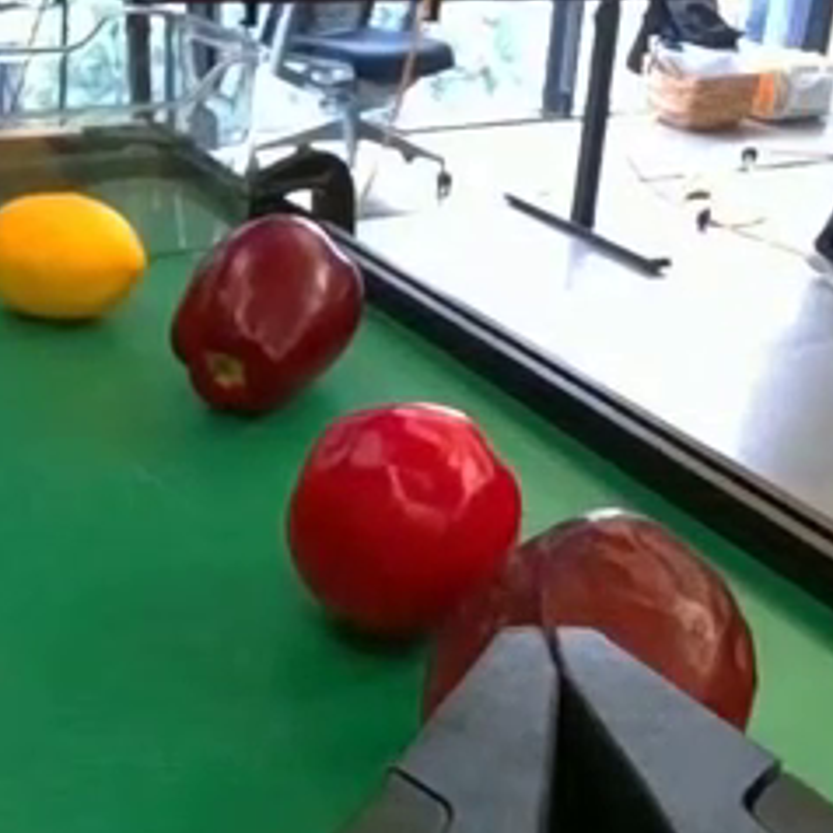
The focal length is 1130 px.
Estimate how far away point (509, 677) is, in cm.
9.1
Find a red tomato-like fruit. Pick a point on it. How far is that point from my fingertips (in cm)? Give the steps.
Where the fingertips would meet: pixel (572, 671), depth ≈ 10.9 cm
Red tomato-like fruit: pixel (411, 498), depth ≈ 31.5 cm
Ahead = object depth - fingertip depth = 31.5 - 10.9 = 20.6 cm
Right of the fingertips ≈ -2.5 cm
Down from the fingertips ≈ -1.3 cm
Distance = √(ahead² + right² + down²) = √(20.6² + (-2.5)² + (-1.3)²) = 20.8 cm
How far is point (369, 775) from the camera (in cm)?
29.6
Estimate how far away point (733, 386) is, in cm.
268.5
